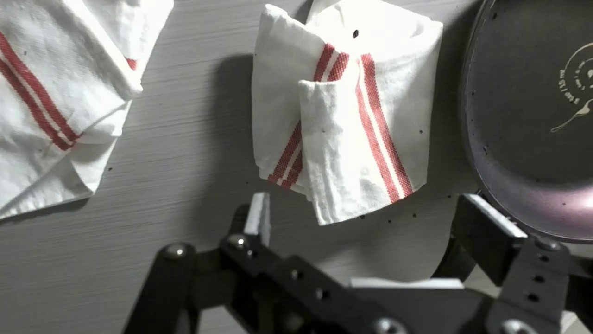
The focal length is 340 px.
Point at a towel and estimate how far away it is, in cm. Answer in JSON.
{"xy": [344, 66], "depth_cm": 26.4}
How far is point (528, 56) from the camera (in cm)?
32.6
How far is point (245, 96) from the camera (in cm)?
32.5
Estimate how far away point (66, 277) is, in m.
0.372
